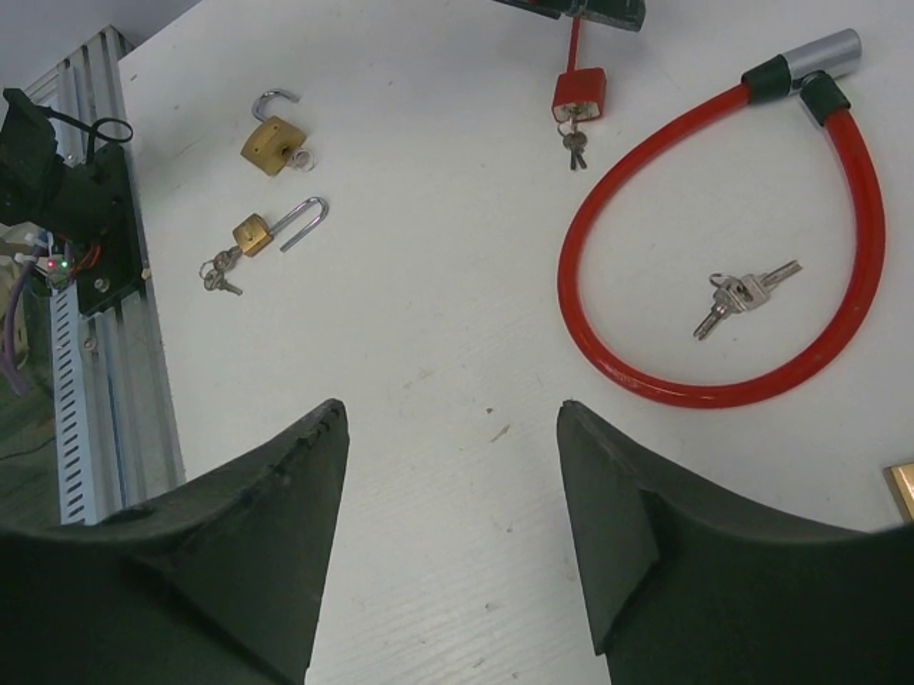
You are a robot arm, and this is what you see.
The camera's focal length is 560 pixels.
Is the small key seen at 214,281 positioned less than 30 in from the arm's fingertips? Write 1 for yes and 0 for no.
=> 1
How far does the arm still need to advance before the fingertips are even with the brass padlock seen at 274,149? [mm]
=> 352
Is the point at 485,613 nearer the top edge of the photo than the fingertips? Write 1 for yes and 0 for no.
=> 0
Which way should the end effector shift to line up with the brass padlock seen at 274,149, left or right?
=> left
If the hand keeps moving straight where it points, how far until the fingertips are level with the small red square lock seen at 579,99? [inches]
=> 11.4
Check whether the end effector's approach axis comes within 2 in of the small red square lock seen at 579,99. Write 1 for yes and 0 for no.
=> 0
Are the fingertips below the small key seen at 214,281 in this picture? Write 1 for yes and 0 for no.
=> 1
